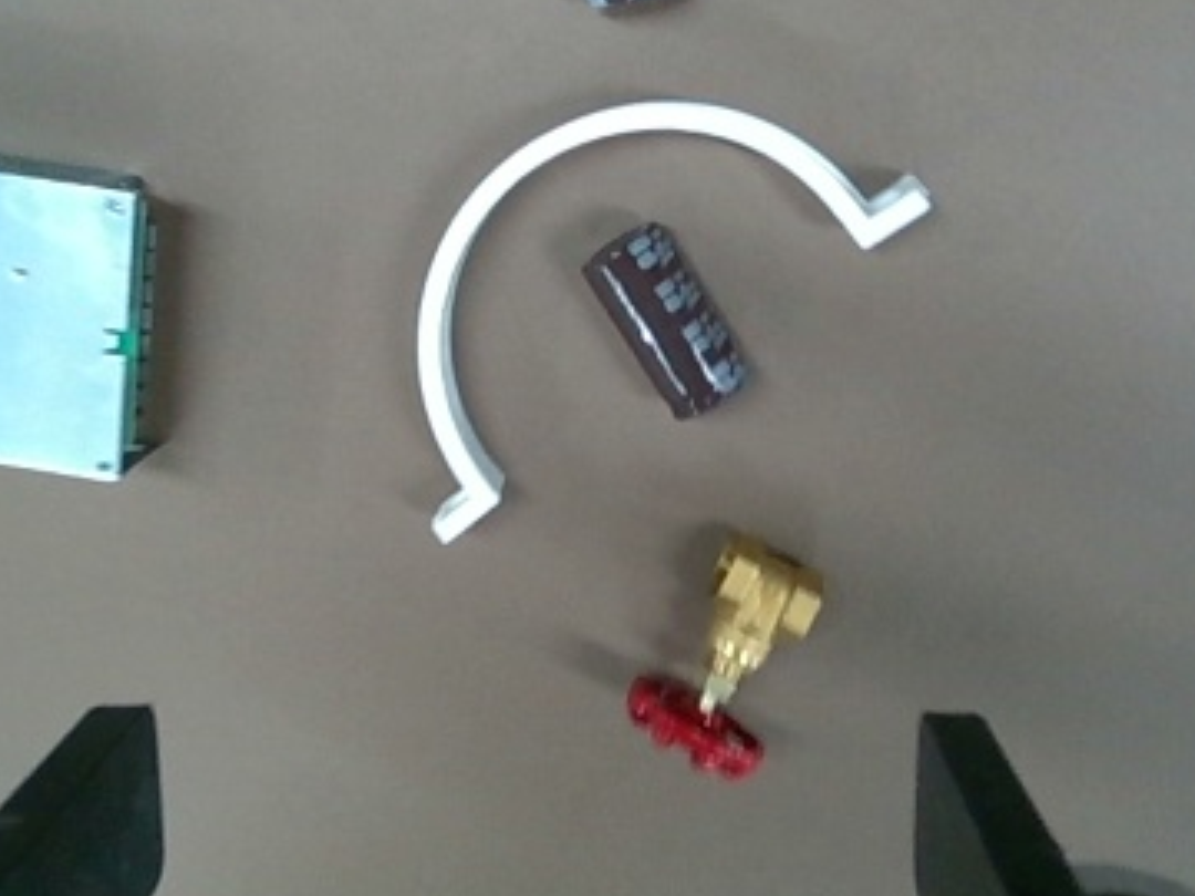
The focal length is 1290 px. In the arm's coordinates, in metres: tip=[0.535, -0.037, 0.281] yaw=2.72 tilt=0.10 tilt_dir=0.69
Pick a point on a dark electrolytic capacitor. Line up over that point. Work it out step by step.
Dark electrolytic capacitor: at (642, 280)
Where the gripper would land: (620, 344)
Gap right in the image: about 0.008 m
Gap up in the image: about 0.023 m
Image right, in the arm's axes = (cos(yaw), sin(yaw)) = (cos(2.72), sin(2.72)) = (-0.912, 0.409)
Image up, in the arm's axes = (-sin(yaw), cos(yaw)) = (-0.409, -0.912)
Move = gap right * image right + gap up * image up = 0.008 * (-0.912, 0.409) + 0.023 * (-0.409, -0.912) = (-0.017, -0.018) m
Goal = tip + move = (0.535, -0.037) + (-0.017, -0.018) = (0.518, -0.055) m
Length of the move = sqrt((-0.017)^2 + (-0.018)^2) = 0.025 m
Lined up to begin with (within 0.02 m)? 0.025 >= 0.02, so no
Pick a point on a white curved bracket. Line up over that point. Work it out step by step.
White curved bracket: at (877, 217)
Where the gripper would land: (620, 344)
Gap right in the image: about 0.083 m
Gap up in the image: about 0.042 m
Image right, in the arm's axes = (cos(yaw), sin(yaw)) = (cos(2.72), sin(2.72)) = (-0.912, 0.409)
Image up, in the arm's axes = (-sin(yaw), cos(yaw)) = (-0.409, -0.912)
Move = gap right * image right + gap up * image up = 0.083 * (-0.912, 0.409) + 0.042 * (-0.409, -0.912) = (-0.093, -0.004) m
Goal = tip + move = (0.535, -0.037) + (-0.093, -0.004) = (0.442, -0.041) m
Length of the move = sqrt((-0.093)^2 + (-0.004)^2) = 0.093 m
Lined up to begin with (within 0.02 m)? 0.093 >= 0.02, so no
